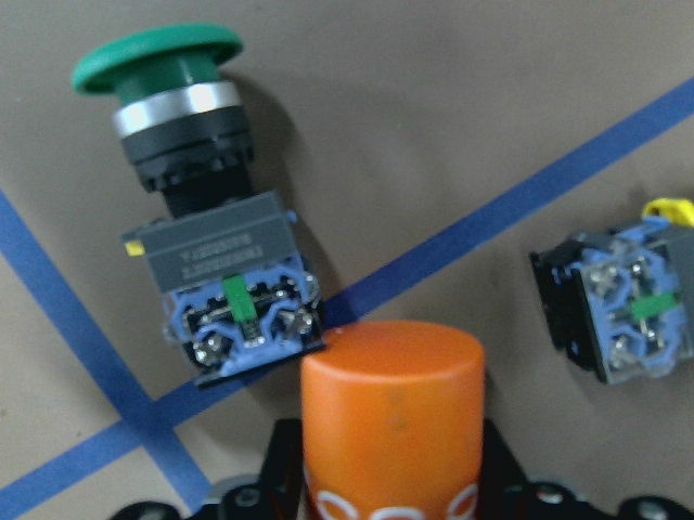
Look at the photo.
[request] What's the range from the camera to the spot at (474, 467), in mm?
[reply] approximately 126 mm
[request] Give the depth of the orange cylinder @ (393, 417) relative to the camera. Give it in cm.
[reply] approximately 11.5 cm
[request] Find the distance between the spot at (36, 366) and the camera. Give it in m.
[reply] approximately 0.150 m
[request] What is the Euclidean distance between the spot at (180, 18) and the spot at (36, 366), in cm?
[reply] approximately 11.1 cm
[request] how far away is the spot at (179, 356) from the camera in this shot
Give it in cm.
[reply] approximately 15.5 cm
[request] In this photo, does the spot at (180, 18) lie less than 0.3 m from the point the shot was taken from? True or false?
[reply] true
